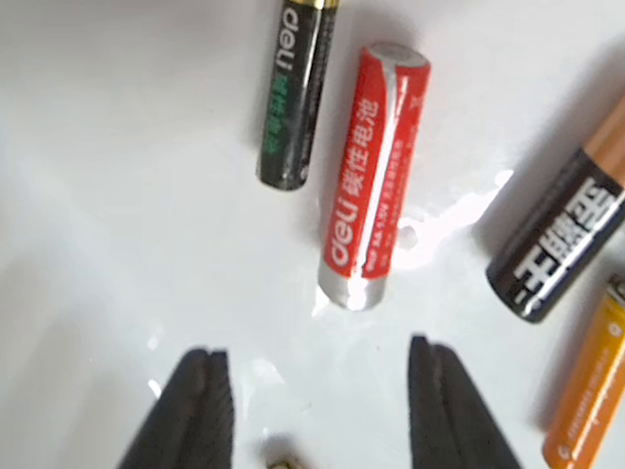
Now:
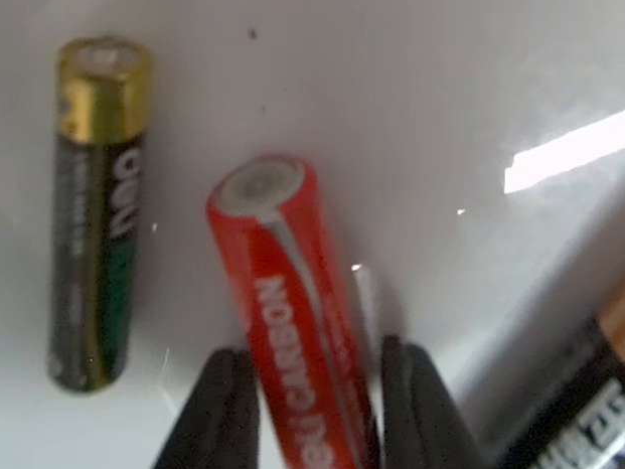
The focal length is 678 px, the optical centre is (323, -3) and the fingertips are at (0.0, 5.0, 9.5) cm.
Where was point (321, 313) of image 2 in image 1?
[394, 131]
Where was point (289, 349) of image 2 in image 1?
[363, 150]
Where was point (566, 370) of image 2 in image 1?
[562, 181]
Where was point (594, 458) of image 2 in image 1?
[578, 235]
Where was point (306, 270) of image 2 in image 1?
[393, 103]
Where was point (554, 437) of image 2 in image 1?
[550, 223]
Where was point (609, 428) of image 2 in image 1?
[587, 211]
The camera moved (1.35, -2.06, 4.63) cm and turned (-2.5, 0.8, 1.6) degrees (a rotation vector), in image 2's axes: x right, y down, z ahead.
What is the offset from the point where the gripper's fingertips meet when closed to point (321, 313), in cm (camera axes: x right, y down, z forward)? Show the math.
Match in image 1: (394, 131)
Lens distortion: small
Corrected for the turn = (394, 131) rotated by (2.5, -0.8, -1.6) degrees = (387, 98)
Shift in y = 98 - 313 = -215 px
Pixels from centre = 98 - (-3) = 101 px
Depth = (focal length * move down - pixels from centre * move ahead) / shift = (678 * (-2.06) - 101 * 4.63) / (-215) = (-1396.68 - 467.63) / (-215) = -1864.31 / (-215) = 8.7 cm
Right of the camera ~ 0.0 cm
Down from the camera ~ 3.8 cm
From the fingertips = (right, down, depth) - fingertips = (0.0, 3.8, 8.7) - (0.0, 5.0, 9.5) = (0.0, -1.2, -0.8) cm
Between the fingers? maybe
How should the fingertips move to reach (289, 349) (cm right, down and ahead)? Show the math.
Match in image 1: (363, 150)
Lens distortion: small
Corrected for the turn = (363, 150) rotated by (2.5, -0.8, -1.6) degrees = (357, 118)
Shift in y = 118 - 349 = -231 px
Pixels from centre = 118 - (-3) = 121 px
Depth = (focal length * move down - pixels from centre * move ahead) / shift = (678 * (-2.06) - 121 * 4.63) / (-231) = (-1396.68 - 560.23) / (-231) = -1956.91 / (-231) = 8.5 cm
Right of the camera ~ -0.4 cm
Down from the camera ~ 4.1 cm
From the fingertips = (right, down, depth) - fingertips = (-0.4, 4.1, 8.5) - (0.0, 5.0, 9.5) = (-0.4, -0.9, -1.0) cm
Between the fingers? maybe
